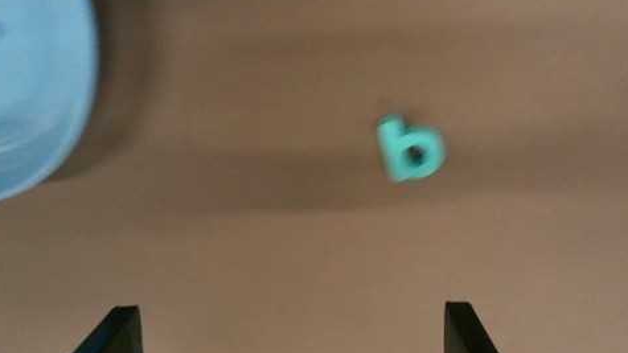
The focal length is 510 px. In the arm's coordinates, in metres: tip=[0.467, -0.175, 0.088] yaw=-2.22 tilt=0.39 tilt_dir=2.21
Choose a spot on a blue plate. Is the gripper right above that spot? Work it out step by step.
Blue plate: at (19, 126)
Going straight down, the gripper lands at: (328, 160)
Offset right in the image ≈ -0.153 m
Offset up in the image ≈ 0.017 m
Image right, in the arm's axes = (cos(yaw), sin(yaw)) = (cos(-2.22), sin(-2.22)) = (-0.605, -0.797)
Image up, in the arm's axes = (-sin(yaw), cos(yaw)) = (0.797, -0.605)
Move = offset right × image right + offset up × image up = -0.153 × (-0.605, -0.797) + 0.017 × (0.797, -0.605) = (0.106, 0.112) m
Target = tip + move = (0.467, -0.175) + (0.106, 0.112) = (0.573, -0.063) m
Length of the move = √(0.106² + 0.112²) = 0.154 m
Lined up (within 0.02 m)? 0.154 ≥ 0.02, so no
